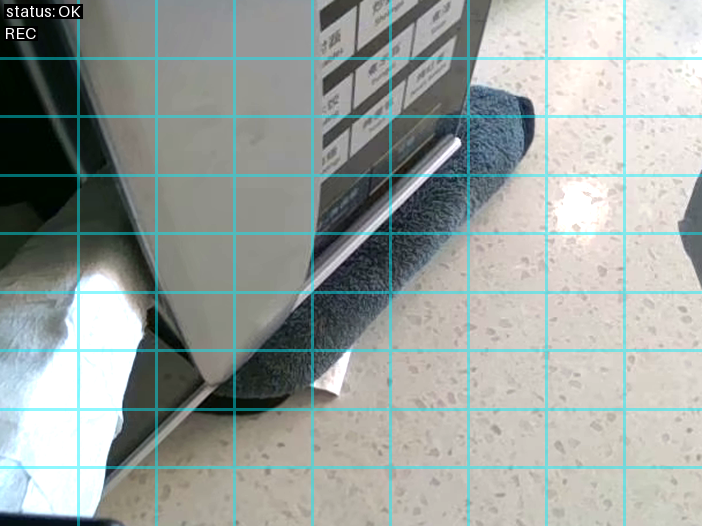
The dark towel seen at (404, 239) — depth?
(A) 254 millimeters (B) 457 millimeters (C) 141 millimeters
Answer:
A
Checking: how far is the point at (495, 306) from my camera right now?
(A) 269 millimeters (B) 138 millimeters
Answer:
A
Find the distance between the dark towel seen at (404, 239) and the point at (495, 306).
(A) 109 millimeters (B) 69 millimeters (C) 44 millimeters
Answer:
C
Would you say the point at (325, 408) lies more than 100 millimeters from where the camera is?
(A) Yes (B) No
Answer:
A
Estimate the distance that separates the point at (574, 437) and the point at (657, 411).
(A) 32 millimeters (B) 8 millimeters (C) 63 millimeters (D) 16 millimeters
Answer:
A
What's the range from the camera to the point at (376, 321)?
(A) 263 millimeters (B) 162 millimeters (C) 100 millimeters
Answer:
A
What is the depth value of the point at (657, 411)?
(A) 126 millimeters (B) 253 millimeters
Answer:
B
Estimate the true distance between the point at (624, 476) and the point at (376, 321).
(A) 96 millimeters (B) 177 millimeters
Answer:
A
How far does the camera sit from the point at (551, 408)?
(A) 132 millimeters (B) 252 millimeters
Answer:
B
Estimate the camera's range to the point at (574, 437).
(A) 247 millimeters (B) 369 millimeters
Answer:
A
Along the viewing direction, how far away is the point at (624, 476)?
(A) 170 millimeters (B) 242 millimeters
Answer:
B
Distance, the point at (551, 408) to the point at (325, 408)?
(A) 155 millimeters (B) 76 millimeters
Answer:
B
